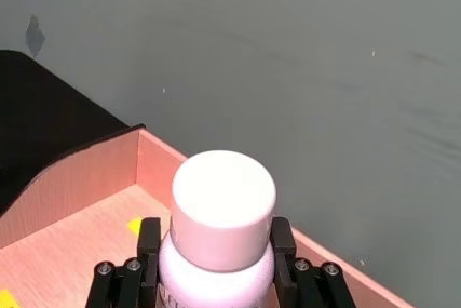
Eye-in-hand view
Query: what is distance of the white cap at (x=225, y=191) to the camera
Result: 0.136 m or so.
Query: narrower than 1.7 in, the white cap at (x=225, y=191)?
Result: Yep.
